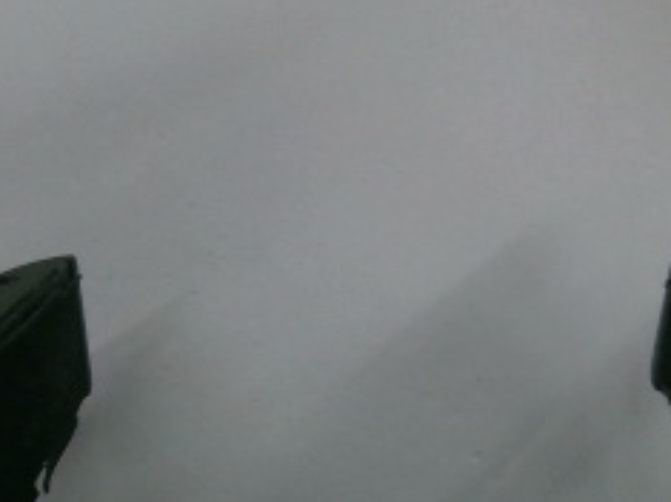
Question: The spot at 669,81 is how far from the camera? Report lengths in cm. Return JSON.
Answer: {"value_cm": 15.1}

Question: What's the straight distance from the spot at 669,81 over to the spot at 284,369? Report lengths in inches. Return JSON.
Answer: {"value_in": 4.5}

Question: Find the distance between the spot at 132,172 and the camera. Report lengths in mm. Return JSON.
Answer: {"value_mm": 126}

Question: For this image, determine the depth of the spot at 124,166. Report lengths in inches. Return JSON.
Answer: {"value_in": 5.0}

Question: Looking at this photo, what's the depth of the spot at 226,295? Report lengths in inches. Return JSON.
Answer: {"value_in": 4.6}

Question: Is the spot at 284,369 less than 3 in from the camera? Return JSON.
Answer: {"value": false}

